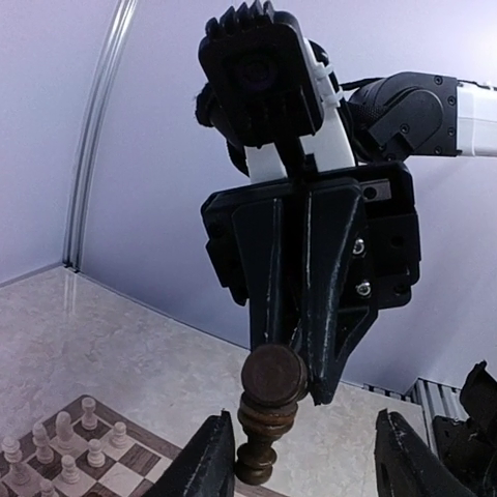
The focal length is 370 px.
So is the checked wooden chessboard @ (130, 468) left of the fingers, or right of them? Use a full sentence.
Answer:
The lateral correction needed for the checked wooden chessboard @ (130, 468) is to the left.
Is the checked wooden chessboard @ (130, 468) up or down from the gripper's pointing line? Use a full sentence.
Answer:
In the tool frame, the vertical direction toward the checked wooden chessboard @ (130, 468) is down.
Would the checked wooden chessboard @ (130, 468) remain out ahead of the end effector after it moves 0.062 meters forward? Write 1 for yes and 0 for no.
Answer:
1
